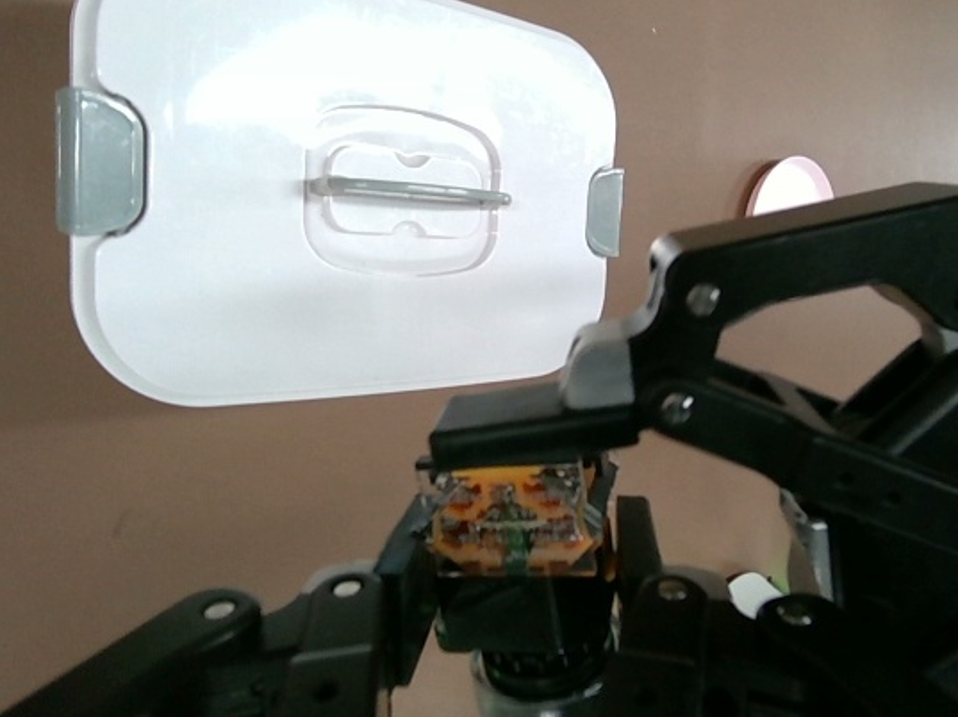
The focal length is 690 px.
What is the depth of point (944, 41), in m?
1.123
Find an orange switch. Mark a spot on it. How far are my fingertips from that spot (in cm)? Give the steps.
Where the fingertips would meet: pixel (527, 557), depth ≈ 16.4 cm
Orange switch: pixel (514, 519), depth ≈ 12.0 cm
Ahead = object depth − fingertip depth = 12.0 − 16.4 = -4.4 cm
Right of the fingertips ≈ 0.0 cm
Down from the fingertips ≈ -2.3 cm
Straight-line distance = √(ahead² + right² + down²) = √((-4.4)² + 0.0² + (-2.3)²) = 5.0 cm
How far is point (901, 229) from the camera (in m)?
0.119
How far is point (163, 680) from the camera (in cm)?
9.4
